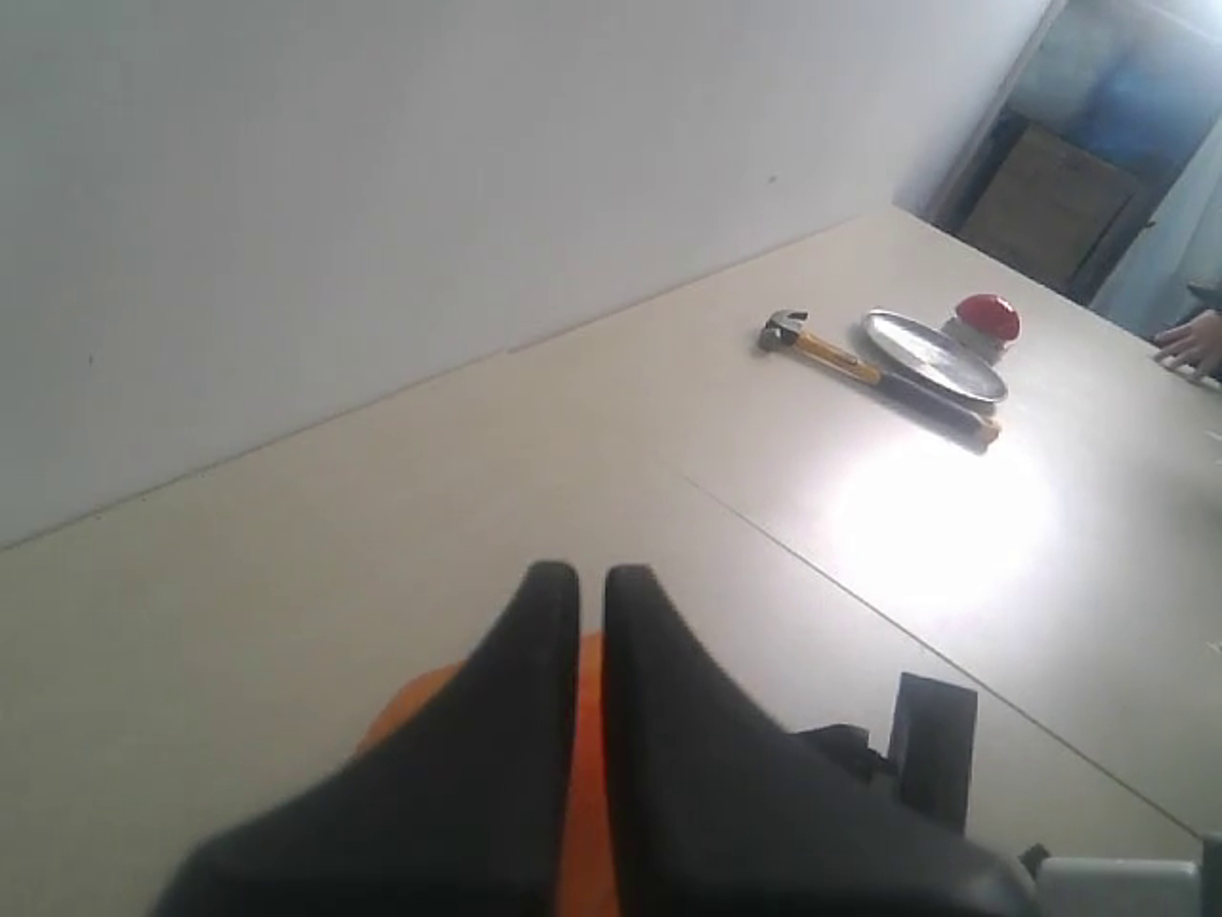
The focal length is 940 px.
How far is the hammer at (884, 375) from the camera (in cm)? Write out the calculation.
Physical size ≈ 26.4 cm
Edges: (766, 323), (1000, 427)
Size in pixels = √((1000 − 766)² + (427 − 323)²) = 256 px
Depth = focal length × physical size ÷ size in pixels = 940 × 26.4 ÷ 256 = 96.9 cm
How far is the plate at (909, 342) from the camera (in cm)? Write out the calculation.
Physical size ≈ 17.5 cm
Edges: (866, 319), (1005, 395)
Size in pixels = √((1005 − 866)² + (395 − 319)²) = 158 px
Depth = focal length × physical size ÷ size in pixels = 940 × 17.5 ÷ 158 = 104.1 cm
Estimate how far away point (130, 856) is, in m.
0.360
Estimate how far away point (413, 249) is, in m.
0.583
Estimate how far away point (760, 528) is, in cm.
69.3
